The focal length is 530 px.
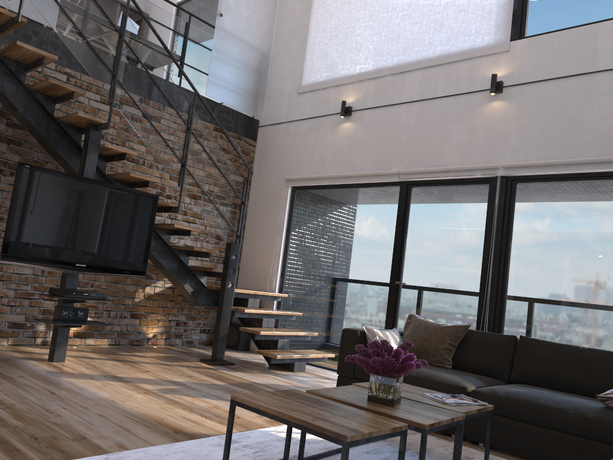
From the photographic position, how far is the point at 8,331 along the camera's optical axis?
4792 millimetres

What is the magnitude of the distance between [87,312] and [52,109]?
1.75 meters

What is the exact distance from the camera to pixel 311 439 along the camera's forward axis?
3.01 m

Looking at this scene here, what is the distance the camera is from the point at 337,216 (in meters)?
5.97

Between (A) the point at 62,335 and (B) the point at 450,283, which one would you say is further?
(B) the point at 450,283

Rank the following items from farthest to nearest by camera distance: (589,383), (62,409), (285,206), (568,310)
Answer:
(285,206) → (568,310) → (589,383) → (62,409)

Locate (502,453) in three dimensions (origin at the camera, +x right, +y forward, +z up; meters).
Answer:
(1.20, 3.24, -1.31)

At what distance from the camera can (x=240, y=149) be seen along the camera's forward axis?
679cm

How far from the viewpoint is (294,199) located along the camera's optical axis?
6.46 meters

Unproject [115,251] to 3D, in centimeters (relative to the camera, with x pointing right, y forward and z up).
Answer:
(-163, 453, -11)

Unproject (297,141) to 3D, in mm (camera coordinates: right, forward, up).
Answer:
(-113, 6485, 1186)

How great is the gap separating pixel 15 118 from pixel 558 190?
189 inches

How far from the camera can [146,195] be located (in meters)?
4.71

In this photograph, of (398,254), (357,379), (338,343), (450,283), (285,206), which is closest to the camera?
(357,379)

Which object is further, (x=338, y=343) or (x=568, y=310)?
(x=338, y=343)

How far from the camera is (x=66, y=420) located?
2.83m

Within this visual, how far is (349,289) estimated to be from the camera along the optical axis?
225 inches

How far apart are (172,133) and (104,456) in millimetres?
3207

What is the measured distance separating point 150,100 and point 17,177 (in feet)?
4.39

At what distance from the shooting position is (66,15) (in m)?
4.13

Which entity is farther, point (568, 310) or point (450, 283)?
point (450, 283)

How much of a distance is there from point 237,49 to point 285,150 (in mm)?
1391

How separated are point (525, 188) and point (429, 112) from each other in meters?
1.26
